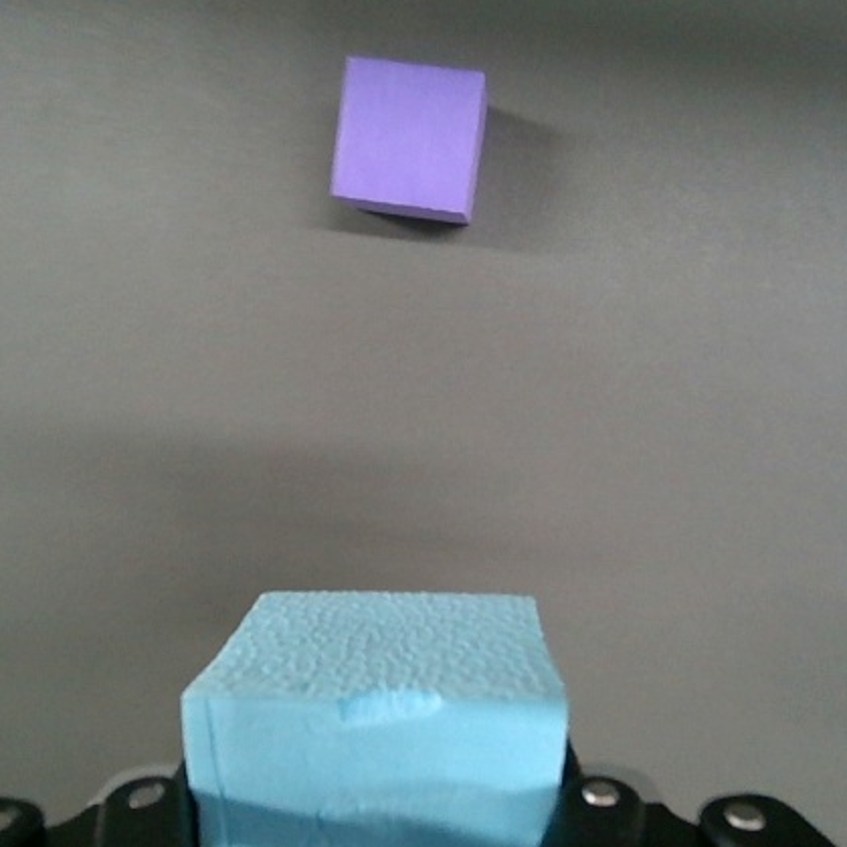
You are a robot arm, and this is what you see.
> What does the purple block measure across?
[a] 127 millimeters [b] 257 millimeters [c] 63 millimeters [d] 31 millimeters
c
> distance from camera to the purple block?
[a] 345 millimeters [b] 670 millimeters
a
